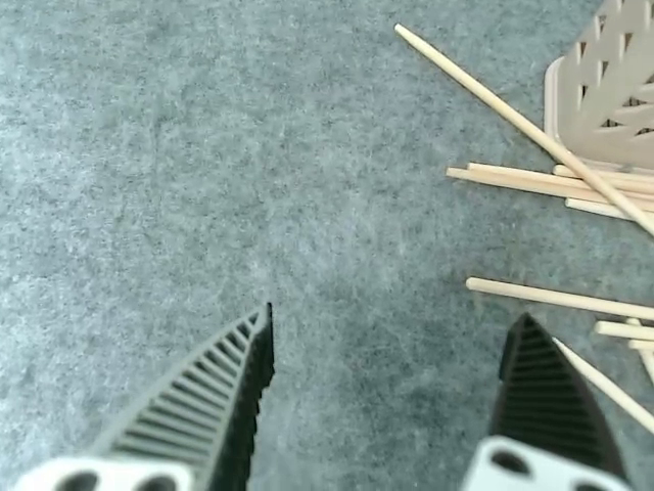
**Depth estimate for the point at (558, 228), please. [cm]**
19.5cm.

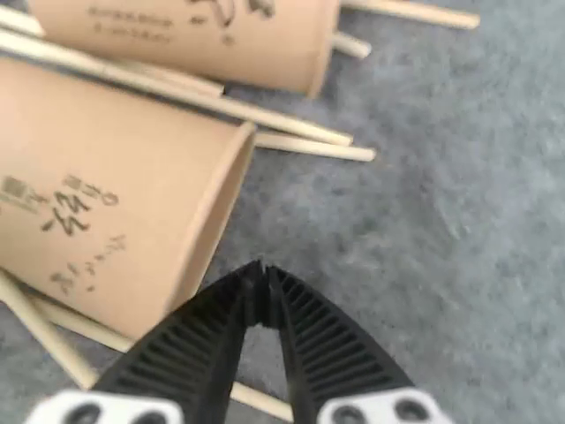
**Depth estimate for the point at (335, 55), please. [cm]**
18.0cm.

